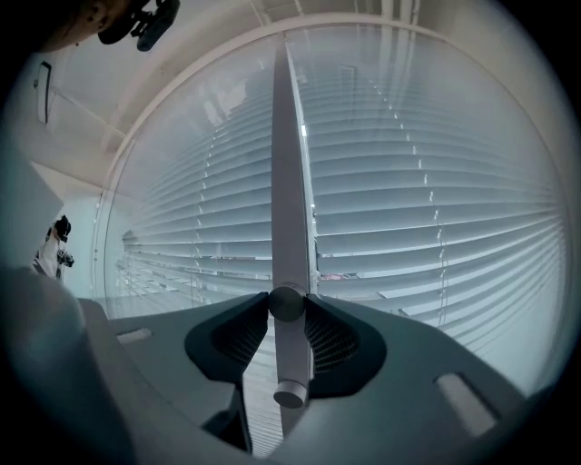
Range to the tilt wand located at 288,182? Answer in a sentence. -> It's 4.8 inches away.
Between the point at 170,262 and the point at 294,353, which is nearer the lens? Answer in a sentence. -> The point at 294,353 is in front.
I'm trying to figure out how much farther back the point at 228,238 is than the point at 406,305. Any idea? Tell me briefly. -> 3.1 inches behind.
